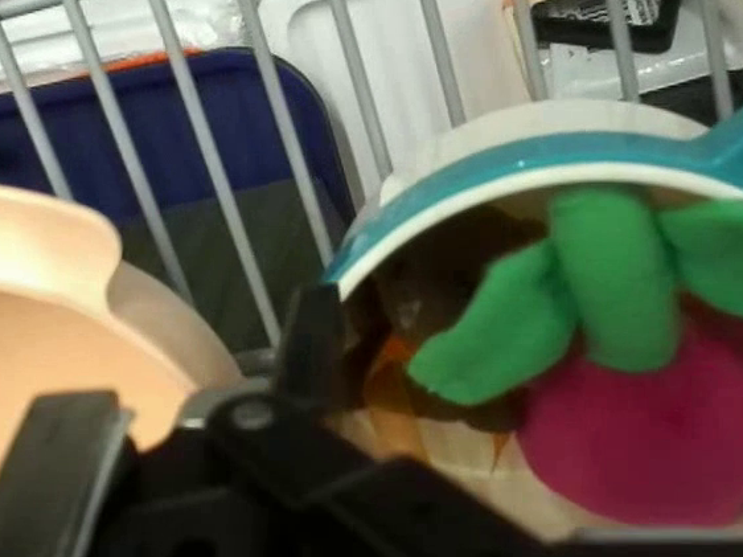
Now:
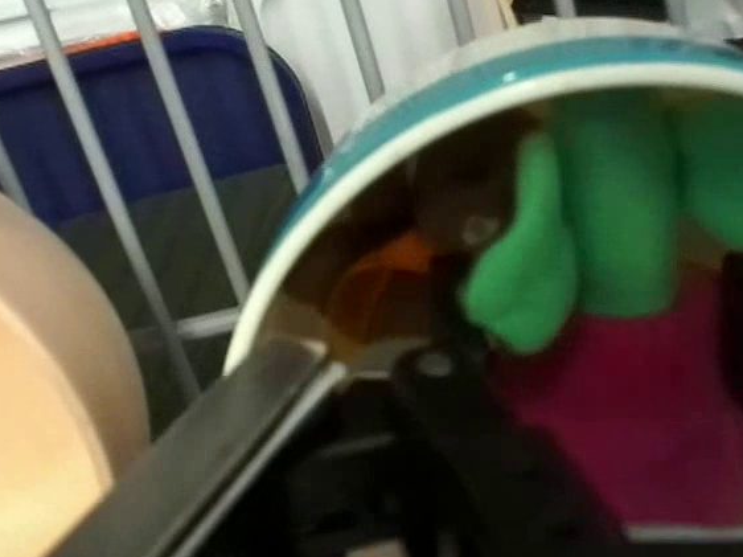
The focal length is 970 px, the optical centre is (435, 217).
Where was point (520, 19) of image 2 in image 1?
[531, 47]
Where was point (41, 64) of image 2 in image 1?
[85, 81]
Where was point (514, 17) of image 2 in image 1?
[525, 45]
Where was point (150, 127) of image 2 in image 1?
[182, 139]
